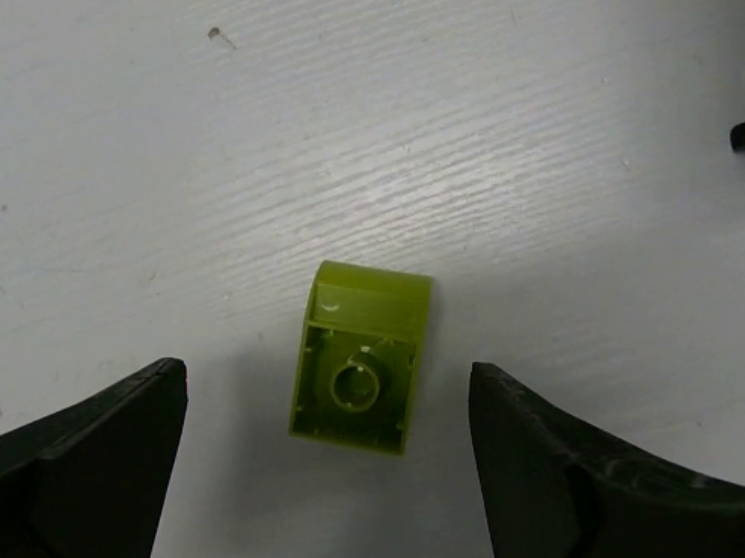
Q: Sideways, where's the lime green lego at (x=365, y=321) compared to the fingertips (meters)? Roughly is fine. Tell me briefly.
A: Taken left-right from the claw, the lime green lego at (x=365, y=321) is located 0.01 m right.
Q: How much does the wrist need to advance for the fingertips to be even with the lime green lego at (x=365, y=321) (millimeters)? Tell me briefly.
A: The axial distance from the jaws to the lime green lego at (x=365, y=321) is 14 mm.
